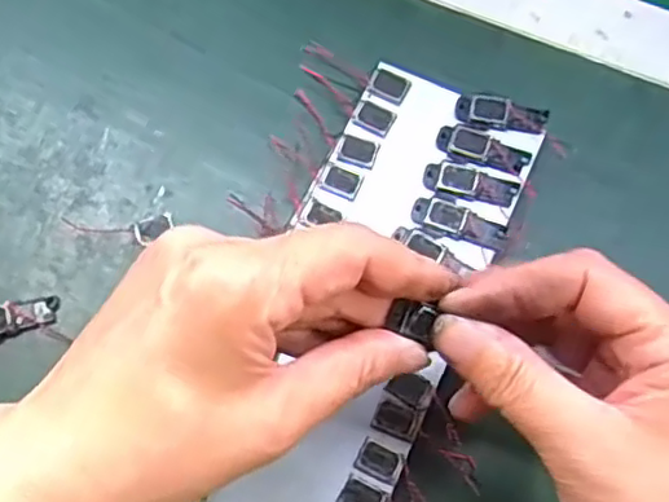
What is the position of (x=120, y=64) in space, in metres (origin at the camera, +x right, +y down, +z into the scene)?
(-0.099, -0.087, 0.362)

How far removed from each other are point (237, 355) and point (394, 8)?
0.734 ft

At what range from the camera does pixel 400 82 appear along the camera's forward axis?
1.127 feet

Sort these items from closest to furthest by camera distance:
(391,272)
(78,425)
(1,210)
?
1. (78,425)
2. (391,272)
3. (1,210)

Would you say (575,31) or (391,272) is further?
(575,31)

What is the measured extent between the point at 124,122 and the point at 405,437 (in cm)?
18.8

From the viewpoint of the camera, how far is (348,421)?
0.303 metres

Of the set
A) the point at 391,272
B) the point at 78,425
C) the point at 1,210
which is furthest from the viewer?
the point at 1,210

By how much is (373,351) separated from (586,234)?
0.539ft

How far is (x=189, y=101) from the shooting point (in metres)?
0.356

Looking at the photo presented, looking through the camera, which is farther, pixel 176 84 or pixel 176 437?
pixel 176 84

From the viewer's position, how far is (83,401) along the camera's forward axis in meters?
0.207

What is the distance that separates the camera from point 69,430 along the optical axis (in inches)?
8.07

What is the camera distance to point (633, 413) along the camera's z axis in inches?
8.74

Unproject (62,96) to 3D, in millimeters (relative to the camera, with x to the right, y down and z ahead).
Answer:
(-125, -71, 357)

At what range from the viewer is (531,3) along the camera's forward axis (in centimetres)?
36.9

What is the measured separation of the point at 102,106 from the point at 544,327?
0.221 metres

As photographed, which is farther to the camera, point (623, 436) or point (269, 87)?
point (269, 87)

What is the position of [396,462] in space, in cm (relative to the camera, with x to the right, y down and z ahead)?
(2.4, 8.2, 29.8)

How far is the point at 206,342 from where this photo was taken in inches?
7.93

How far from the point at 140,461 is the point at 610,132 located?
26.8 centimetres

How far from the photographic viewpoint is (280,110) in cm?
35.0

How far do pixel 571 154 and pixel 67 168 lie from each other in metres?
0.233
